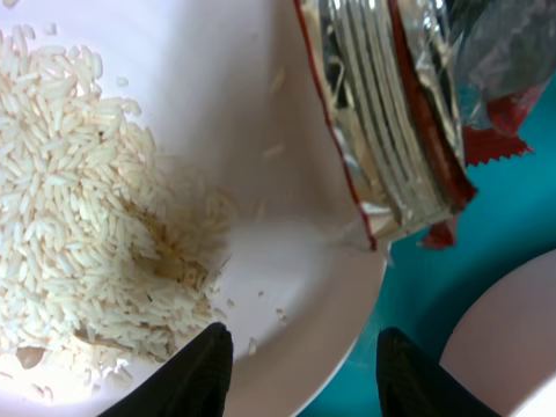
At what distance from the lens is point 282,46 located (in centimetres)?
9.1

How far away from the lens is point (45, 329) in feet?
0.382

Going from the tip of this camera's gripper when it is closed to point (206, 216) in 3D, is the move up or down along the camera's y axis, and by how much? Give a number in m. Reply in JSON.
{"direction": "up", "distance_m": 0.032}

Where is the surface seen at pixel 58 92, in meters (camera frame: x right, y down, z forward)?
(-0.056, -0.030, 0.100)

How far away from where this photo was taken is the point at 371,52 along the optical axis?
4.3cm

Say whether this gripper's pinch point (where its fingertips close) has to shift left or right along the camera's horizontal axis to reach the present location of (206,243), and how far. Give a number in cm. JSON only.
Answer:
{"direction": "left", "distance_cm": 2.7}

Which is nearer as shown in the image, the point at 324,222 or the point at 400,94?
the point at 400,94

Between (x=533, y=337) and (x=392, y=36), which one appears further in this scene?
(x=533, y=337)

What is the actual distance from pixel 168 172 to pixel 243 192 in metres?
0.021

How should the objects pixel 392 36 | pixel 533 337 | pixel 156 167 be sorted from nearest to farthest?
pixel 392 36 → pixel 533 337 → pixel 156 167

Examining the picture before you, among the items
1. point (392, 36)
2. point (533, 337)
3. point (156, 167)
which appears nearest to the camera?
point (392, 36)

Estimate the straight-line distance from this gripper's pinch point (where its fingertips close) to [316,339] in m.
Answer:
0.016

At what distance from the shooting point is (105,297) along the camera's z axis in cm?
11.0

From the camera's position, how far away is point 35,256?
103 mm

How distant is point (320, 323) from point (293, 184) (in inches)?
1.64

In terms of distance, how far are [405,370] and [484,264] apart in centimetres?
5.7

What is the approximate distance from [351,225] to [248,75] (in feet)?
0.154

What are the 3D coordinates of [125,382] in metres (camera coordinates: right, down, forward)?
(-0.052, 0.060, 0.133)

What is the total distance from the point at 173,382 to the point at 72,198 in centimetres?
6.1

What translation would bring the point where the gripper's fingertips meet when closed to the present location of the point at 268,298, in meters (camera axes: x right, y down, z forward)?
(-0.009, -0.006, 0.022)

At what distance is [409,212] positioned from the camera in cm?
4.6

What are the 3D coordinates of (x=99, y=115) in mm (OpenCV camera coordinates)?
(-46, -24, 101)

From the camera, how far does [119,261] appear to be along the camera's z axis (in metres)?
0.107

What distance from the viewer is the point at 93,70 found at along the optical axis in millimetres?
99

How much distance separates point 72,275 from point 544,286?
127 millimetres

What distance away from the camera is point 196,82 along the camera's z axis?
0.322 ft

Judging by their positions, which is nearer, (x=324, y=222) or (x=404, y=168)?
(x=404, y=168)
